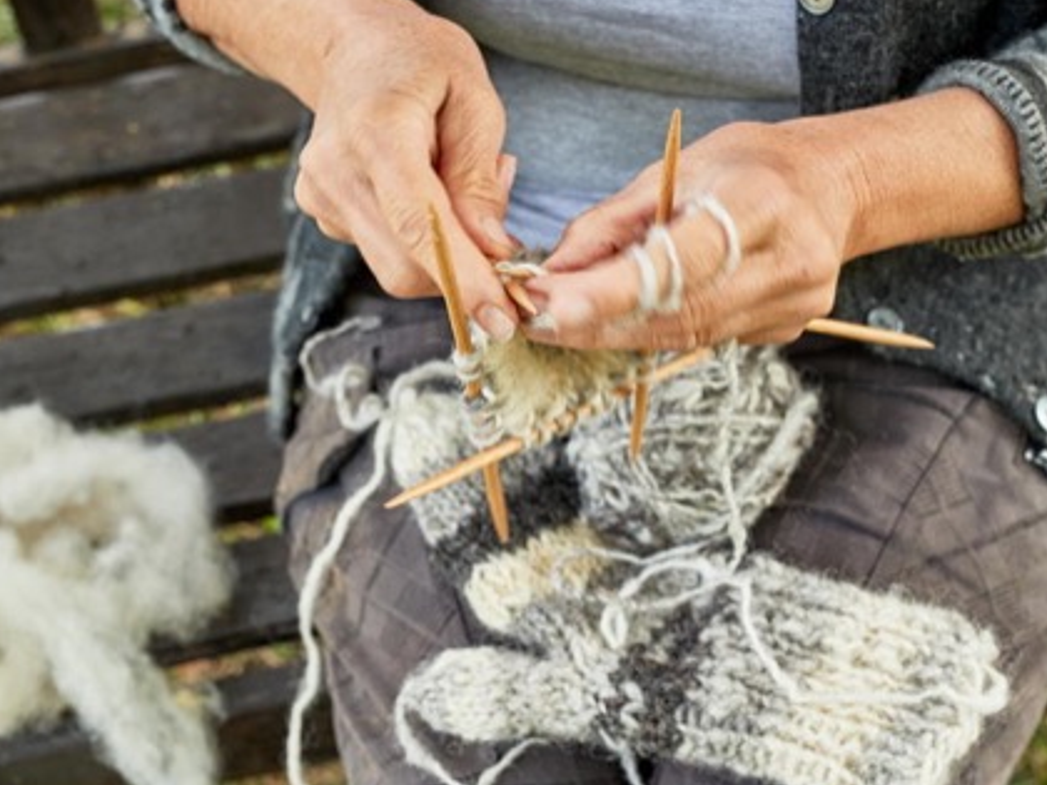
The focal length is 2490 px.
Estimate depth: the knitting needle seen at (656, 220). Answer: 109.3 cm
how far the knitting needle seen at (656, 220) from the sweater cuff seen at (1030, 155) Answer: 22.1 cm
